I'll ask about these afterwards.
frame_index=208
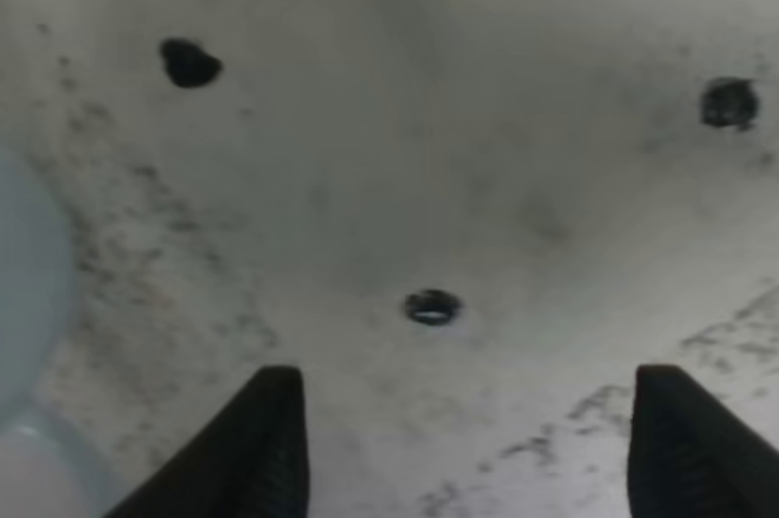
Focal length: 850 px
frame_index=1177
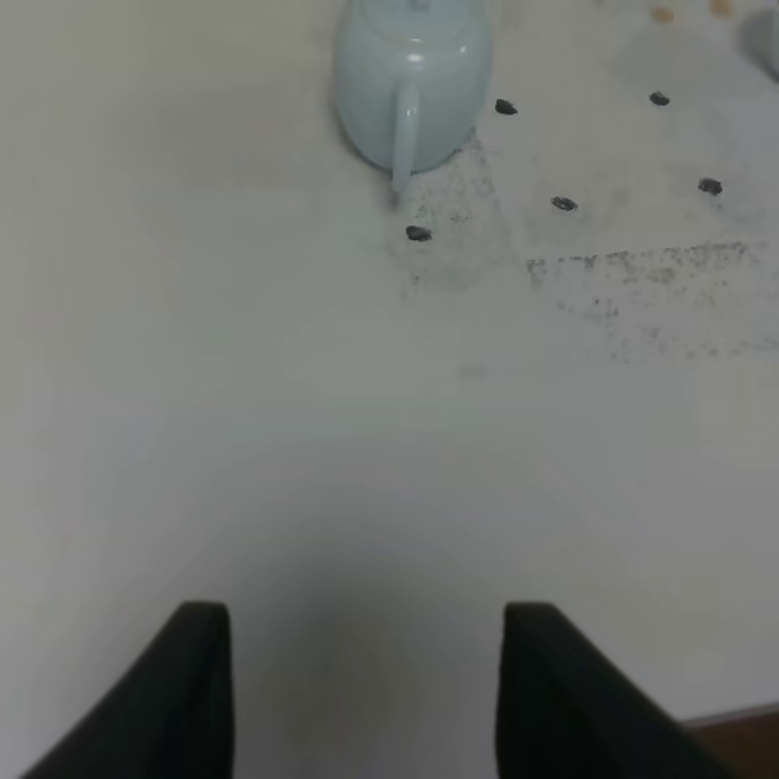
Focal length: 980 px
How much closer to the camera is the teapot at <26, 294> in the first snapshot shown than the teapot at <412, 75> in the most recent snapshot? 226 millimetres
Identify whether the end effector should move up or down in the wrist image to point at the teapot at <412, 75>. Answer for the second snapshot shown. up
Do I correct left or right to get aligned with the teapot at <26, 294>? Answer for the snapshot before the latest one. left
